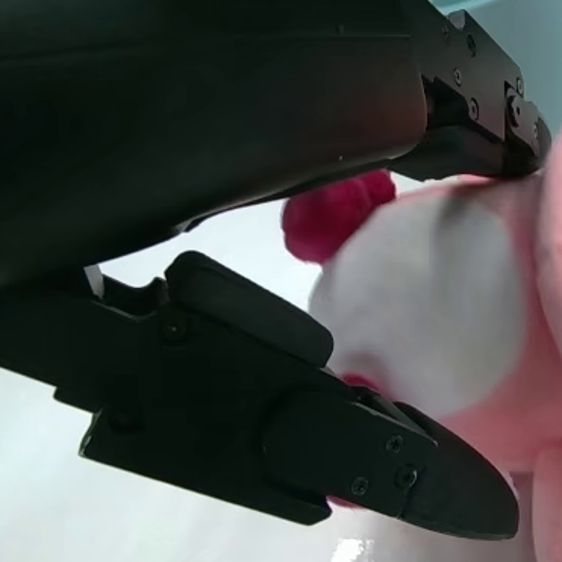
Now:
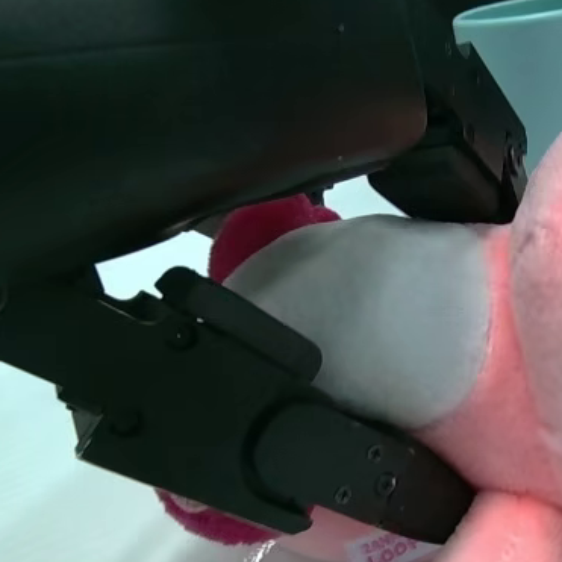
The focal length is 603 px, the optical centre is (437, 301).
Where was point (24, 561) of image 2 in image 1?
out of view
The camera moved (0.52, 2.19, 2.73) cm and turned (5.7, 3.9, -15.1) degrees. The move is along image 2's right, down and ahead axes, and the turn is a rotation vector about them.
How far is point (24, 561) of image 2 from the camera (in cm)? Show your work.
Match in image 1: out of view, so can't triangulate
Estimated depth ≈ 15.5 cm
